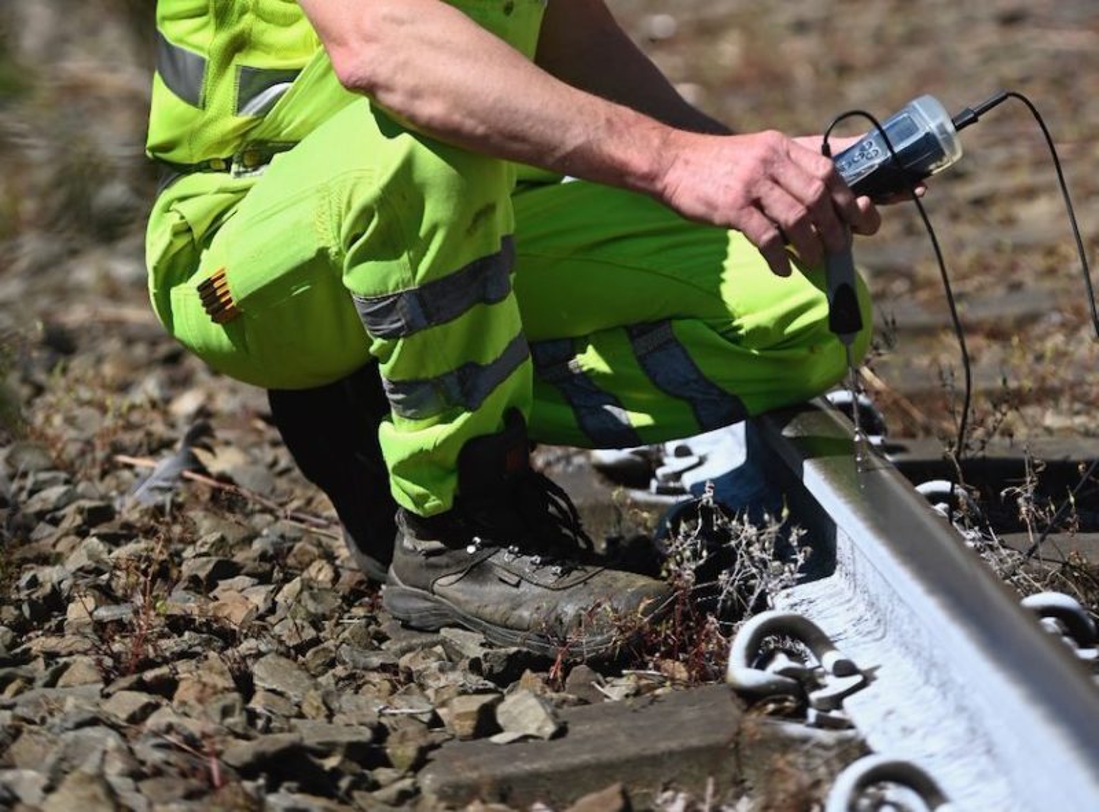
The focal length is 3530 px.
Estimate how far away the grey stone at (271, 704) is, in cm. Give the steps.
Edge pixels: (252, 697), (298, 712)
Actual span ≈ 7.5 cm
Span in pixels = √((298 − 252)² + (712 − 697)²) = 48 px
Distance = focal length × actual span / span in pixels = 3530 × 7.5 / 48 = 551.6 cm
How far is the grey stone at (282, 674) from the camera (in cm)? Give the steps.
Edge pixels: (253, 664), (312, 689)
Actual span ≈ 10.4 cm
Span in pixels = √((312 − 253)² + (689 − 664)²) = 64 px
Distance = focal length × actual span / span in pixels = 3530 × 10.4 / 64 = 573.6 cm
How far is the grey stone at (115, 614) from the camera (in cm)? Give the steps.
Edge pixels: (91, 614), (134, 611)
Actual span ≈ 7.6 cm
Span in pixels = √((134 − 91)² + (614 − 611)²) = 43 px
Distance = focal length × actual span / span in pixels = 3530 × 7.6 / 43 = 623.9 cm
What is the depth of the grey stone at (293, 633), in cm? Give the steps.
Edge pixels: (273, 629), (318, 636)
Actual span ≈ 8.1 cm
Span in pixels = √((318 − 273)² + (636 − 629)²) = 46 px
Distance = focal length × actual span / span in pixels = 3530 × 8.1 / 46 = 621.6 cm
